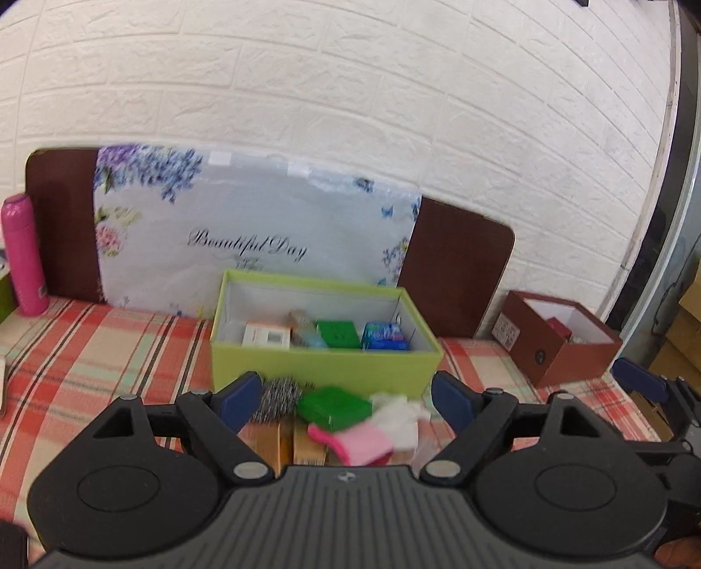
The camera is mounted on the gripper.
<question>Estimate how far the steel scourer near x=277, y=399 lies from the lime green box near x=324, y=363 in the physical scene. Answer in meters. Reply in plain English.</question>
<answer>My estimate is 0.066 m.</answer>
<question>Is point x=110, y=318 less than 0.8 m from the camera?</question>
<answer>Yes.</answer>
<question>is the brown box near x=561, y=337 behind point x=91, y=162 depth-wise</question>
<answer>Yes.</answer>
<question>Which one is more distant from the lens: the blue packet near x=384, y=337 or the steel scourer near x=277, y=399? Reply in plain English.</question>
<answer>The blue packet sits farther back.</answer>
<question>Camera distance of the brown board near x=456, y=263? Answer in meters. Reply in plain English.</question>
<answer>It's about 0.533 m away.</answer>
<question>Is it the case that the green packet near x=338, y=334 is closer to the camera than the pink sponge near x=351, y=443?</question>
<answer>No.</answer>
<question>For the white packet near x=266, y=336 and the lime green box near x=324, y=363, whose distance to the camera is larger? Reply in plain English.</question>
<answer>Looks like the white packet.</answer>
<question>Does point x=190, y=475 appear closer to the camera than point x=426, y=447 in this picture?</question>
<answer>Yes.</answer>
